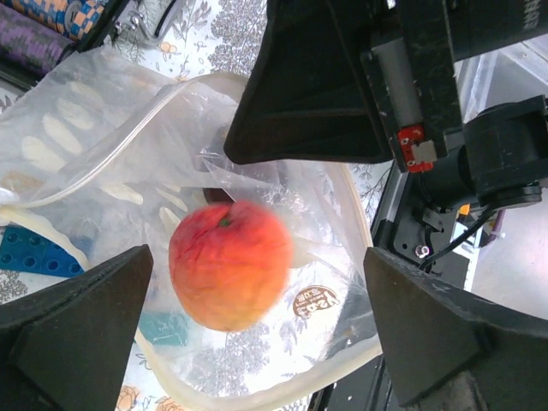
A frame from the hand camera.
Can you confirm the jaws are lined up with the orange-red peach located at 230,264 to within 1 cm?
A. No
B. Yes
A.
How far back from the lens is the orange-red peach located at 230,264?
A. 17.0 cm
B. 7.9 cm
A.
How far off is the blue block located at 38,253 from the hand's fingertips?
A. 2.7 cm
B. 21.4 cm
C. 5.4 cm
D. 10.7 cm
B.
